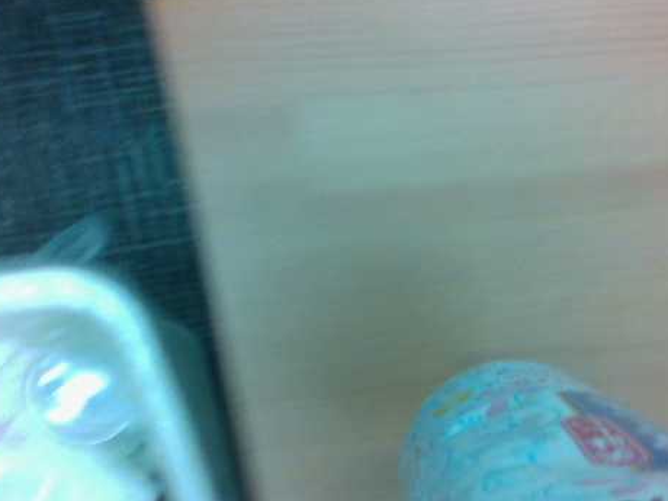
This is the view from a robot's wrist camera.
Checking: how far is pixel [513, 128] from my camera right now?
~26.8 cm.

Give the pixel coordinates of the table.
[468, 160]

